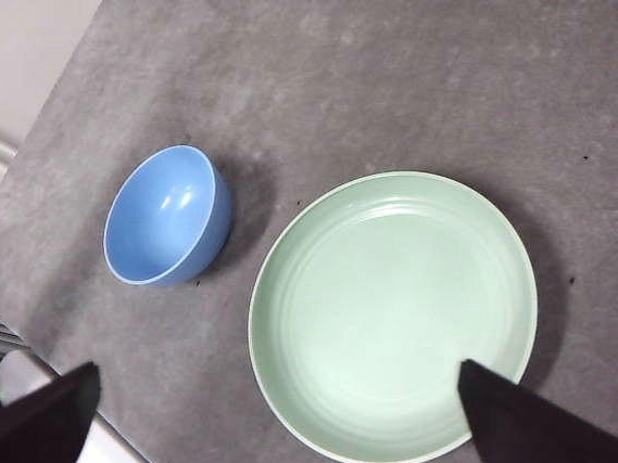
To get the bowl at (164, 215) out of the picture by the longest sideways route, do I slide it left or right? Right
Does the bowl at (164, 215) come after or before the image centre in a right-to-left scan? After
